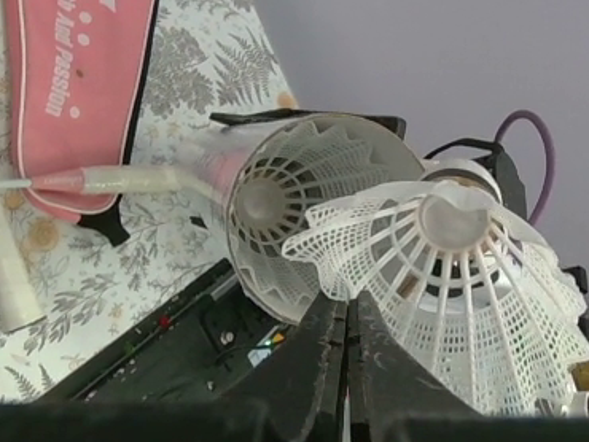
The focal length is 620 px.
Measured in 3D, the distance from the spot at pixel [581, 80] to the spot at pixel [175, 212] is 0.52 m.
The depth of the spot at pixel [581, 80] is 0.75 m.
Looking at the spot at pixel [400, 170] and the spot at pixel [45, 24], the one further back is the spot at pixel [45, 24].
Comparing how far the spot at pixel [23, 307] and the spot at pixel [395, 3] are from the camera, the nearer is the spot at pixel [23, 307].
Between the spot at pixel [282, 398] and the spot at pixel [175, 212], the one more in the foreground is the spot at pixel [282, 398].
